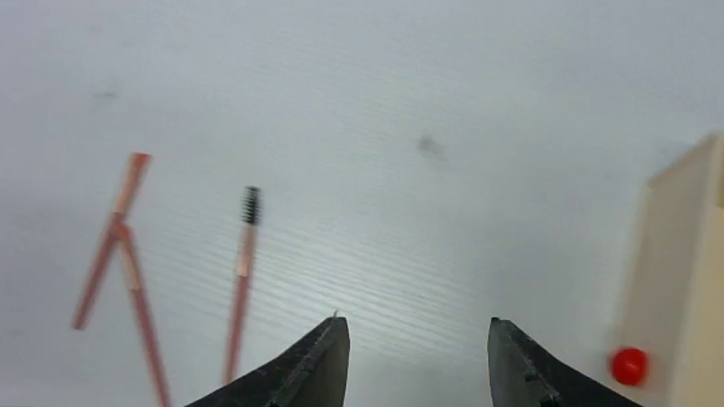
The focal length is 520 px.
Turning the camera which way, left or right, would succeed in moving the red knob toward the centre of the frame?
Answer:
Right
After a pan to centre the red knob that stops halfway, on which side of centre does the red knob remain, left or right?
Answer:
Right
